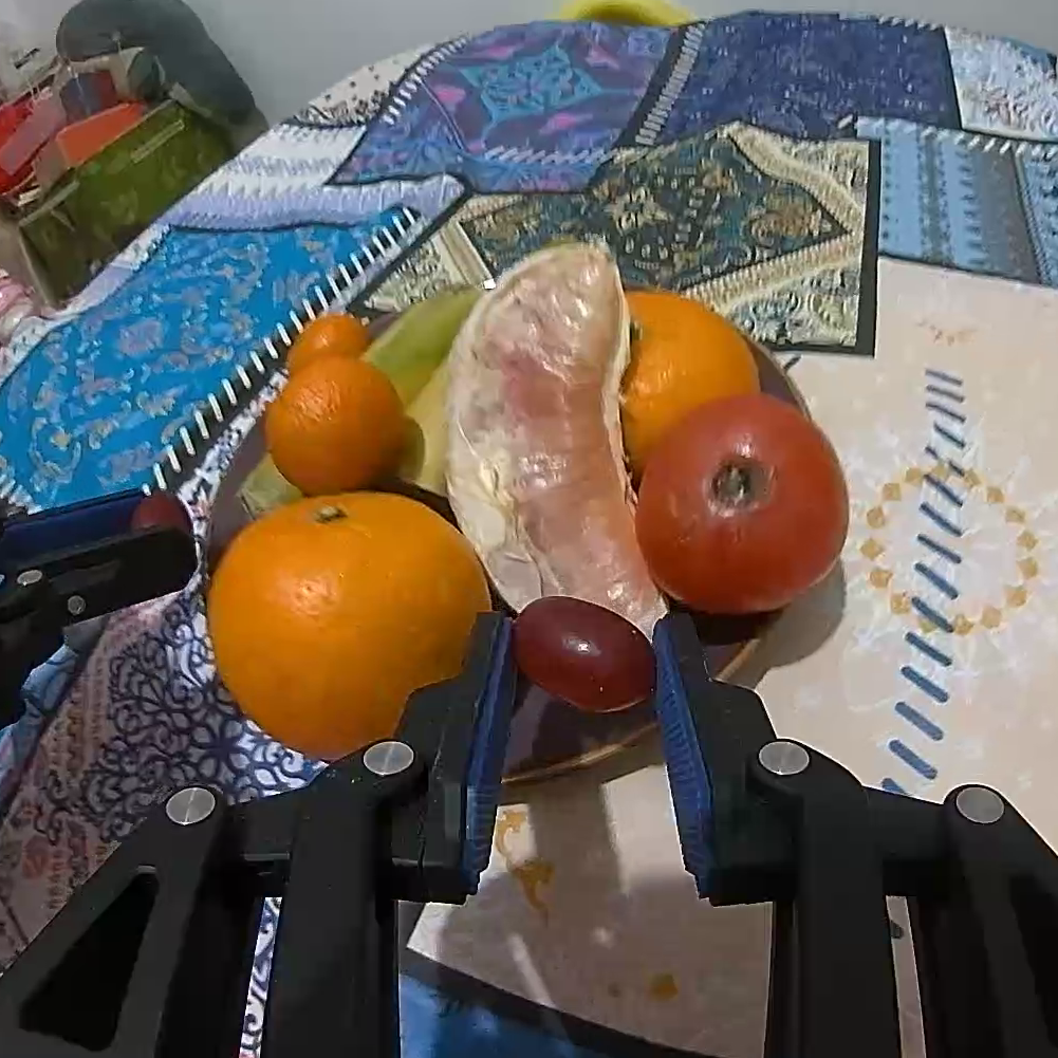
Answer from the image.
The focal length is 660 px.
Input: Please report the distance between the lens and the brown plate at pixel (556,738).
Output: 0.138 meters.
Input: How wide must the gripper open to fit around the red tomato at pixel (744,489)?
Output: Best guess: 0.046 meters.
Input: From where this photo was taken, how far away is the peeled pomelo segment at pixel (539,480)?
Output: Approximately 0.156 meters.
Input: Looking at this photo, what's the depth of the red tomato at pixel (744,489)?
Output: That's 0.126 meters.
